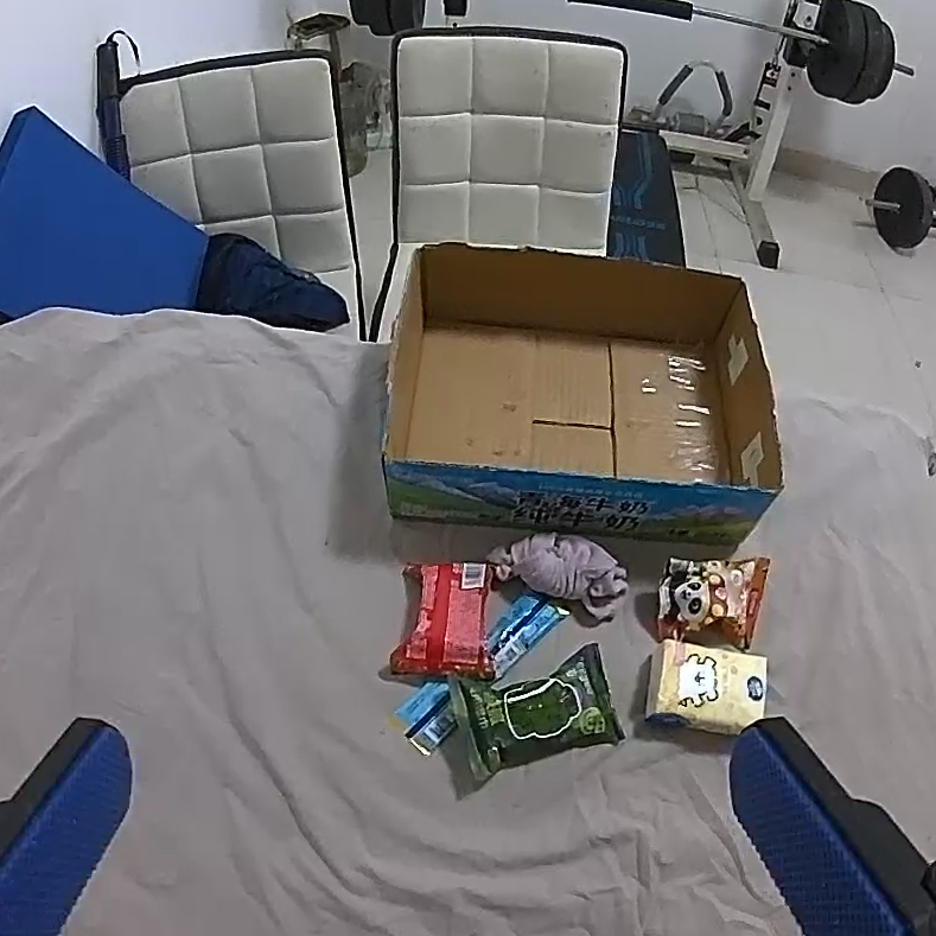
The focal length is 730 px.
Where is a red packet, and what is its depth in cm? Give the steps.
Location: (445, 619)
Opposite edges: (441, 678), (445, 563)
Size in pixels = sqrt((445 - 441)^2 + (678 - 563)^2) = 115 px
Physical size ≈ 9.3 cm
Depth = focal length * physical size / size in pixels = 730 * 9.3 / 115 = 59.0 cm
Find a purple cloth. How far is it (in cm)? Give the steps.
Location: (567, 570)
Opposite edges: (510, 545), (626, 593)
Size in pixels = sqrt((626 - 510)^2 + (593 - 545)^2) = 126 px
Physical size ≈ 10.3 cm
Depth = focal length * physical size / size in pixels = 730 * 10.3 / 126 = 59.7 cm
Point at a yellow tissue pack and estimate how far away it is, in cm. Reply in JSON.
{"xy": [706, 688], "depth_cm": 51.8}
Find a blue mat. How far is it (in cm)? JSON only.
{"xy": [69, 237], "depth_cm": 84.5}
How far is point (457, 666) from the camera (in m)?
0.547
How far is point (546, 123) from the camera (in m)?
1.018
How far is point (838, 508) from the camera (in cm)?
62.3
